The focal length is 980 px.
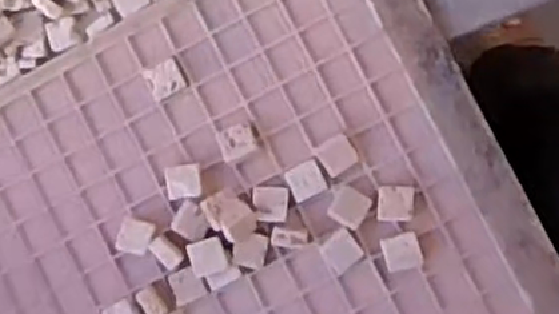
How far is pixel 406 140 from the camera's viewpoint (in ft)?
1.412

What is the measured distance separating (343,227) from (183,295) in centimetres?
7.8

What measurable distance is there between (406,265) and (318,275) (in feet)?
0.128

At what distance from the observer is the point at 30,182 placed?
0.448 metres

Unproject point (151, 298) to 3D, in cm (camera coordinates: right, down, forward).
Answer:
(-5.7, 6.3, 43.2)

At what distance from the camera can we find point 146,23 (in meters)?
0.443

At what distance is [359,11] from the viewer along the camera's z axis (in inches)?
17.01

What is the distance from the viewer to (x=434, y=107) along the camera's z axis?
42.8 centimetres

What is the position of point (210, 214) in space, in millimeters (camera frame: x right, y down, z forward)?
(-30, 25, 427)

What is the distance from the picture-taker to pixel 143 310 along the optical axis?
0.429 meters

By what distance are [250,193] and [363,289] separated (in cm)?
6.5

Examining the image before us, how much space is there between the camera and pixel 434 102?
1.404 feet

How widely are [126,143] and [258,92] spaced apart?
6.5cm

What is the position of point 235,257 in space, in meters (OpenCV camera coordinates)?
(-0.020, 0.044, 0.431)

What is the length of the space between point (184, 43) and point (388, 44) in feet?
0.299

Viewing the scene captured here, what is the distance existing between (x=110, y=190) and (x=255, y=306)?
0.085 meters

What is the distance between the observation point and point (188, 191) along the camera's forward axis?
0.431m

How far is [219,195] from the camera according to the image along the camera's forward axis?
428mm
